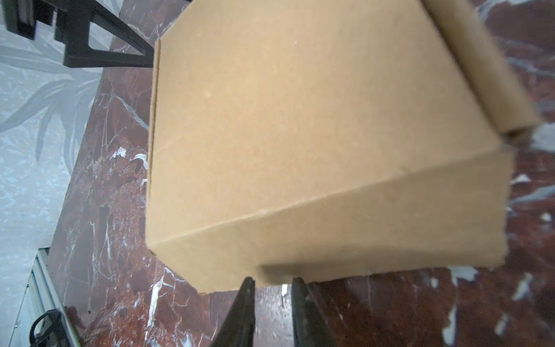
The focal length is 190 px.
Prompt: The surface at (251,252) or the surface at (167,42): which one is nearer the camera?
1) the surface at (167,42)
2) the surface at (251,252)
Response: 2)

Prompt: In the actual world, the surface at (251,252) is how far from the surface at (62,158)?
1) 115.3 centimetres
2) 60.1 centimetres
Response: 2)

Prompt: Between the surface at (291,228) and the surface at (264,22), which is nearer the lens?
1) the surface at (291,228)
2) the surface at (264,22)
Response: 1)

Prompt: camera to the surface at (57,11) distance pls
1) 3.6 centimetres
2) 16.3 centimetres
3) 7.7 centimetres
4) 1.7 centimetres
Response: 2)

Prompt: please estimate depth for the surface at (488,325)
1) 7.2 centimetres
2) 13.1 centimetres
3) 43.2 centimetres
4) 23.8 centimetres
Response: 1)

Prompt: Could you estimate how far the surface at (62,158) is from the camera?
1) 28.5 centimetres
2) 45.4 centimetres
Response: 2)

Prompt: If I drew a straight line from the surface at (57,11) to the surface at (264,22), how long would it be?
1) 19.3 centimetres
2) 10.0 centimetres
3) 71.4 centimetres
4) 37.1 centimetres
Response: 1)

